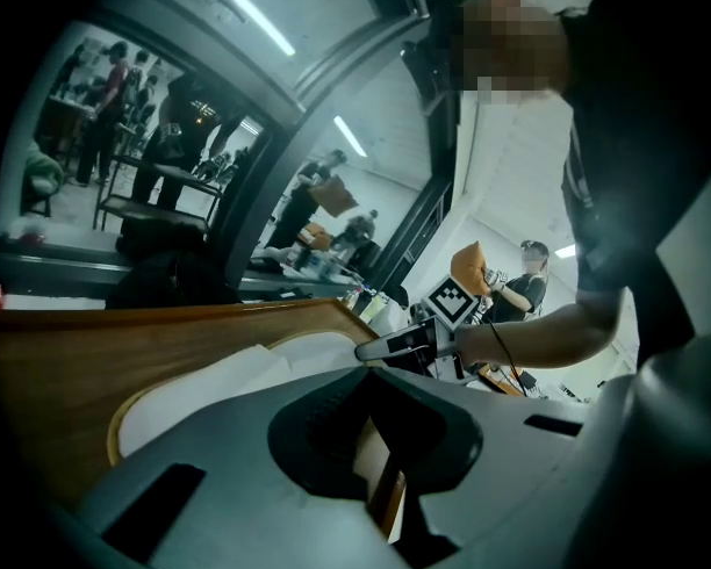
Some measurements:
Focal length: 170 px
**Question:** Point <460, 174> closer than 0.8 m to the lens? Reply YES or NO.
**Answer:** NO

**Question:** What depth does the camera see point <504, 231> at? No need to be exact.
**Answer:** 2.9 m

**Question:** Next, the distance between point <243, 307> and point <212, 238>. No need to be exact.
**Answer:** 0.5 m

